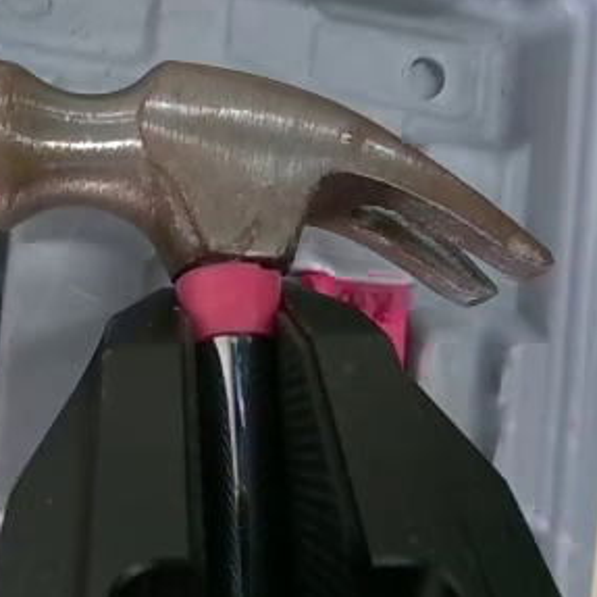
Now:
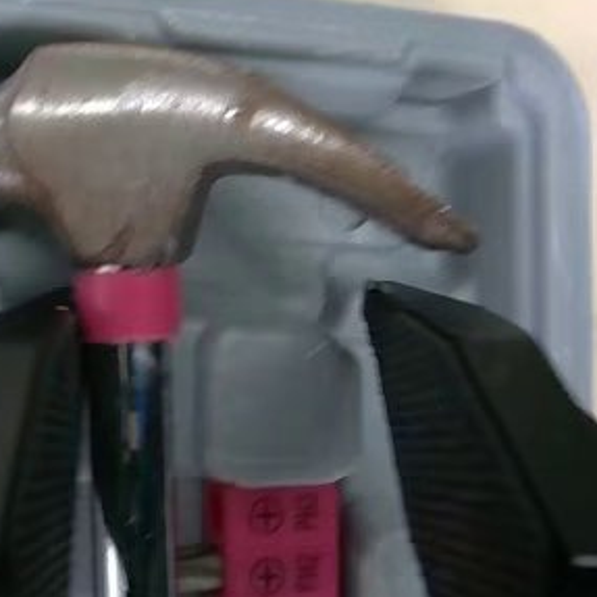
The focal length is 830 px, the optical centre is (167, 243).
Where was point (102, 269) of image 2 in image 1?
moved
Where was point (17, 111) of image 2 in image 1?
moved
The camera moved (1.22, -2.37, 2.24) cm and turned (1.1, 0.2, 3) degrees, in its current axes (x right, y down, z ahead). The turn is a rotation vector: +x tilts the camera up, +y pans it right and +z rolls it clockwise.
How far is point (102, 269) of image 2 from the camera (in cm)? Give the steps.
In image 1: it moved, so can't triangulate
Estimated depth ~ 9.1 cm
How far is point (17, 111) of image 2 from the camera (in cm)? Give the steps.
In image 1: it moved, so can't triangulate
Estimated depth ~ 9.1 cm
